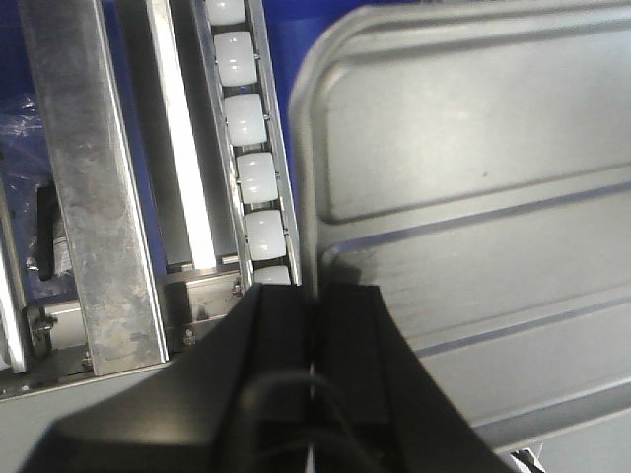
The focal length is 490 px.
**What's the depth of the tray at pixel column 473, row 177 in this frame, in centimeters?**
around 12.9 cm

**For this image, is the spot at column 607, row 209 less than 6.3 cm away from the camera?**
no

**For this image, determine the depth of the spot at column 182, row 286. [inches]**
around 11.5 in

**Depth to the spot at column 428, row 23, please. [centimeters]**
around 10.4 cm

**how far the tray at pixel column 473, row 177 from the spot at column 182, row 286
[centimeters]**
around 20.8 cm

